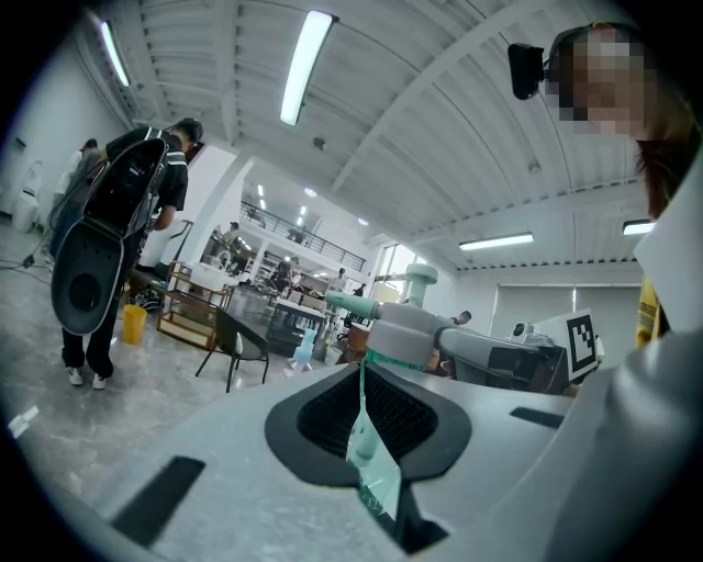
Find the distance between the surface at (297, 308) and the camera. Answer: Approx. 2.26 metres
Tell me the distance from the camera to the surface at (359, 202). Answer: Approx. 2.81 metres
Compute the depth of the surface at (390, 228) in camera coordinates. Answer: Approx. 3.11 metres
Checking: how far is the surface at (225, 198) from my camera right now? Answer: Approx. 1.92 metres
